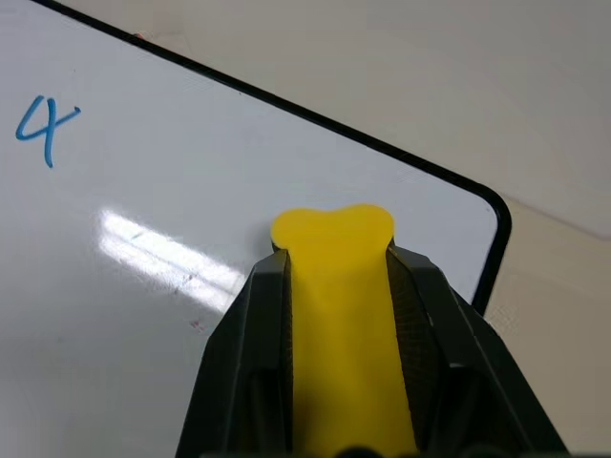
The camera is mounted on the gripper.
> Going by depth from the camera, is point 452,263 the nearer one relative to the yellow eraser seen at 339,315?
No
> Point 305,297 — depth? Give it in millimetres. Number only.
96
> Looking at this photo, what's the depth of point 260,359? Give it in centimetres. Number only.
6.1
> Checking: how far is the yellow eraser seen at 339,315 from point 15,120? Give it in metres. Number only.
0.149
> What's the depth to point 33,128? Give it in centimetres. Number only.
14.8
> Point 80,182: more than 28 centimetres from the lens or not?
No
